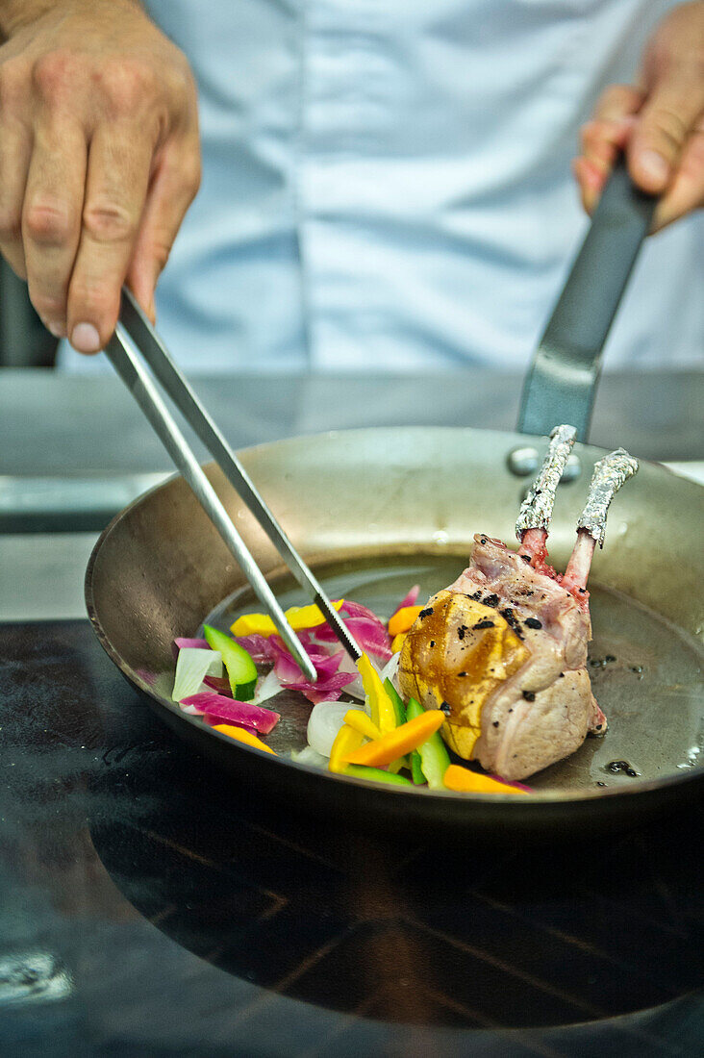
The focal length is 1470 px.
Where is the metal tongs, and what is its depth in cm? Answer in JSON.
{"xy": [226, 461], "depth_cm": 63.6}
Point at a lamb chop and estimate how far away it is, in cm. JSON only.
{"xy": [516, 635], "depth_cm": 57.2}
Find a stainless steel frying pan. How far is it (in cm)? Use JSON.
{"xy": [424, 542], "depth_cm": 72.6}
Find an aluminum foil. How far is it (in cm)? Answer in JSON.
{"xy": [546, 483], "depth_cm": 61.8}
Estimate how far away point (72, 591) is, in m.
0.688
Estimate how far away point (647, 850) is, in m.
0.548
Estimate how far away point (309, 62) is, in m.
0.856
